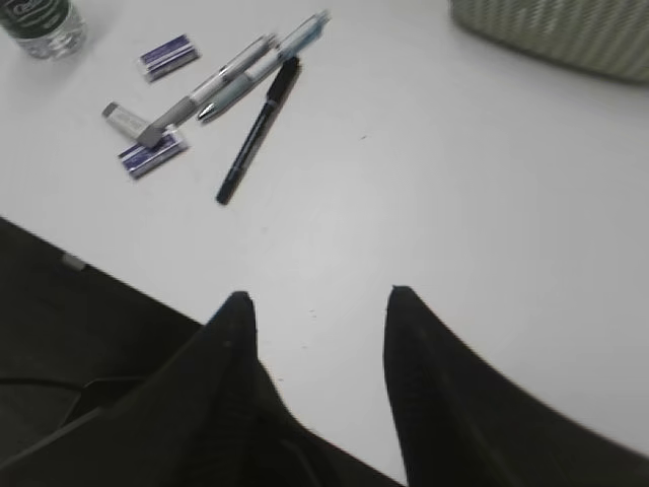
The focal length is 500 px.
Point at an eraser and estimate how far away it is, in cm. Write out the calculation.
Location: (178, 51)
Edges: (143, 71), (193, 44)
Size in the image = √((193 − 143)² + (71 − 44)²) = 57 px
True size ≈ 4.5 cm
Distance = focal length × true size / size in the image = 500 × 4.5 / 57 = 39.5 cm
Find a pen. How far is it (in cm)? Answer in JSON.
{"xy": [289, 71], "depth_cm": 39.1}
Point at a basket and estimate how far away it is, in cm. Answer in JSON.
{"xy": [598, 36], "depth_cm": 33.4}
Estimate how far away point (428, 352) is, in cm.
8.9
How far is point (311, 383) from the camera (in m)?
0.30
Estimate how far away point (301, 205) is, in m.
0.35
